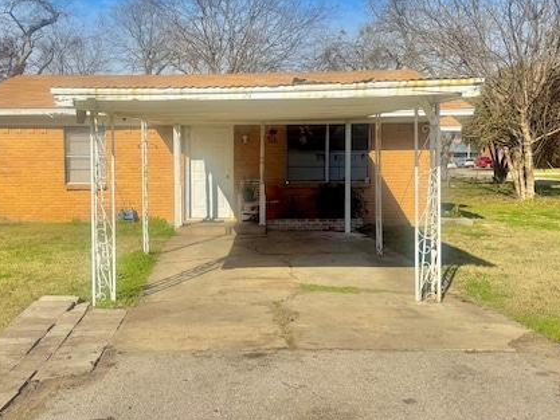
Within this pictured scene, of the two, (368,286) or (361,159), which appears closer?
(368,286)

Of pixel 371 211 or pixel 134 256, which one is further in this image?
pixel 371 211

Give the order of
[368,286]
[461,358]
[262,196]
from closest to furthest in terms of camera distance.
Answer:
[461,358], [368,286], [262,196]

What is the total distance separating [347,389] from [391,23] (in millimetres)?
27040

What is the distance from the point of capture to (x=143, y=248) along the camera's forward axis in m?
10.5

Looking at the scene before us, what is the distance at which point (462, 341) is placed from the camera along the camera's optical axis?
18.3 feet

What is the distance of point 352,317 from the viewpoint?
6.29m

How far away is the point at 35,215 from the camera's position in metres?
14.0

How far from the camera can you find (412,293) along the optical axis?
296 inches

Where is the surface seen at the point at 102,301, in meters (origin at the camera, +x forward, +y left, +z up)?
(6.68, 2.03, -1.05)

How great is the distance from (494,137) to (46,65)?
94.1ft

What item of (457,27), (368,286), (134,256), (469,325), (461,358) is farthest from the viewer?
(457,27)

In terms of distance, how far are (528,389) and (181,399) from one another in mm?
2479

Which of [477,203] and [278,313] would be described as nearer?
[278,313]

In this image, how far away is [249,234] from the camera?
12.4 m

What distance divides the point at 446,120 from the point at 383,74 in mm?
2133

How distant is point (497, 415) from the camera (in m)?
3.99

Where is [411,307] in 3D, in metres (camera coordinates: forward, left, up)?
(6.78, -1.45, -1.09)

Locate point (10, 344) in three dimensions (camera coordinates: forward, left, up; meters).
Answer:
(5.14, 2.41, -1.20)

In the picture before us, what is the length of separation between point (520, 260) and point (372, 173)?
500 cm

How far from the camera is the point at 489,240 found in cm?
1243

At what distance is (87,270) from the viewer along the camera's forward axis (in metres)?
8.59

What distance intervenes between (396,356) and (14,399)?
9.94ft
